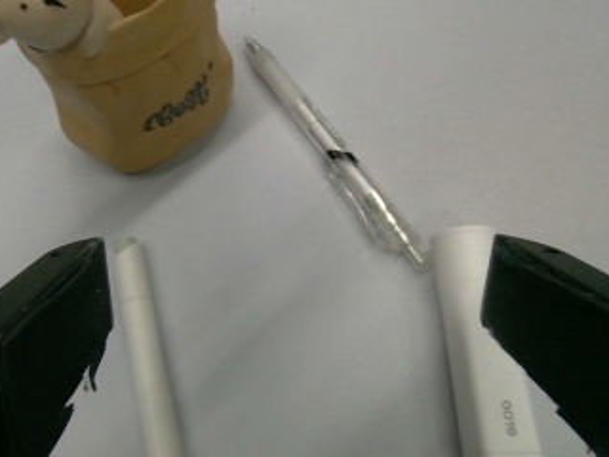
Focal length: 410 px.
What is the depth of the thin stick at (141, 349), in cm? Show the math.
Physical span ≈ 1.4 cm
Edge pixels: (127, 352), (163, 345)
Span in pixels = √((163 - 127)² + (352 - 345)²) = 37 px
Distance from the camera = focal length × physical span / span in pixels = 410 × 1.4 / 37 = 15.5 cm
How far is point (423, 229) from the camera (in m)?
0.182
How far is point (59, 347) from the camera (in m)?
0.071
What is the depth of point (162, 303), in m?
0.177
